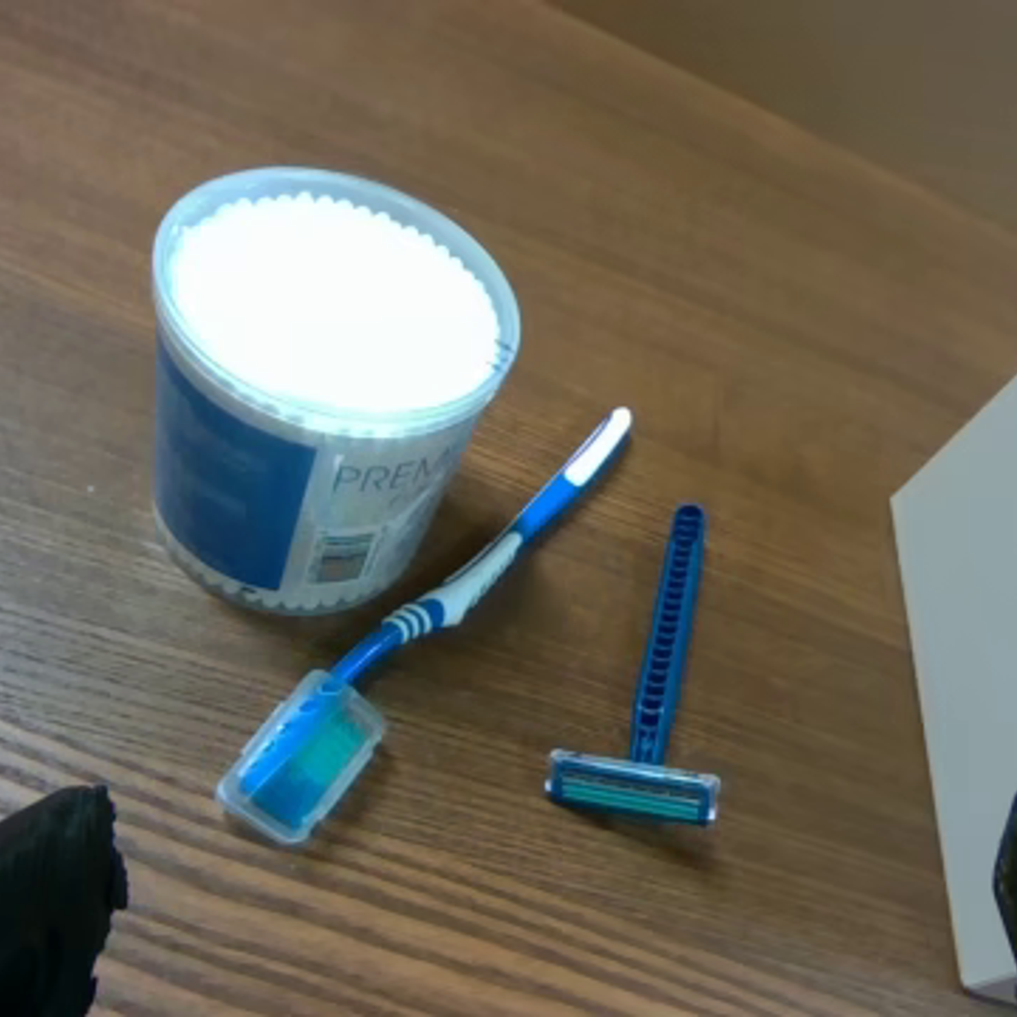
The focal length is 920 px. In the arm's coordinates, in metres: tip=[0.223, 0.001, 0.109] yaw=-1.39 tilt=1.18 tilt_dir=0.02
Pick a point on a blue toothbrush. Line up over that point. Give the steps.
Blue toothbrush: pixel (473, 583)
Going straight down, the gripper lands: below the picture
Offset right in the picture: about 0.019 m
Offset up in the picture: about 0.114 m
Picture right, in the arm's axes = (cos(yaw), sin(yaw)) = (cos(-1.39), sin(-1.39)) = (0.180, -0.984)
Picture up, in the arm's axes = (-sin(yaw), cos(yaw)) = (0.984, 0.180)
Move = offset right * picture right + offset up * picture up = 0.019 * (0.180, -0.984) + 0.114 * (0.984, 0.180) = (0.116, 0.002) m
Target = tip + move = (0.223, 0.001) + (0.116, 0.002) = (0.339, 0.003) m
Distance to move = sqrt(0.116^2 + 0.002^2) = 0.116 m
Lined up already (within 0.02 m)? 0.116 >= 0.02, so no
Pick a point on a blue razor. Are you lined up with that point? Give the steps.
Blue razor: pixel (653, 679)
Going straight down, the gripper lands: below the picture
Offset right in the picture: about 0.075 m
Offset up in the picture: about 0.098 m
Picture right, in the arm's axes = (cos(yaw), sin(yaw)) = (cos(-1.39), sin(-1.39)) = (0.180, -0.984)
Picture up, in the arm's axes = (-sin(yaw), cos(yaw)) = (0.984, 0.180)
Move = offset right * picture right + offset up * picture up = 0.075 * (0.180, -0.984) + 0.098 * (0.984, 0.180) = (0.110, -0.056) m
Target = tip + move = (0.223, 0.001) + (0.110, -0.056) = (0.333, -0.055) m
Distance to move = sqrt(0.110^2 + (-0.056)^2) = 0.123 m
Lined up (within 0.02 m)? 0.123 >= 0.02, so no
